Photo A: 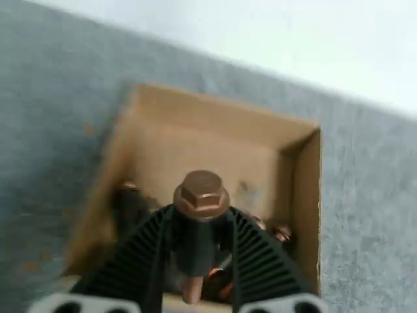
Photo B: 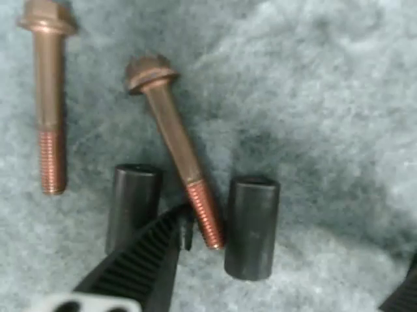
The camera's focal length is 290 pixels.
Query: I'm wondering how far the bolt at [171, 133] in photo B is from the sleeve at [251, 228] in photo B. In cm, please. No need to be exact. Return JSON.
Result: {"result_cm": 4}
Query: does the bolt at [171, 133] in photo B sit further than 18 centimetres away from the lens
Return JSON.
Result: {"result": false}
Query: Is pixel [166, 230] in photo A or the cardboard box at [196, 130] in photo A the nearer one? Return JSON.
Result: {"result": "pixel [166, 230] in photo A"}
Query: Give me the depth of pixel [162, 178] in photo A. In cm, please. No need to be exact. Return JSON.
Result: {"result_cm": 26}
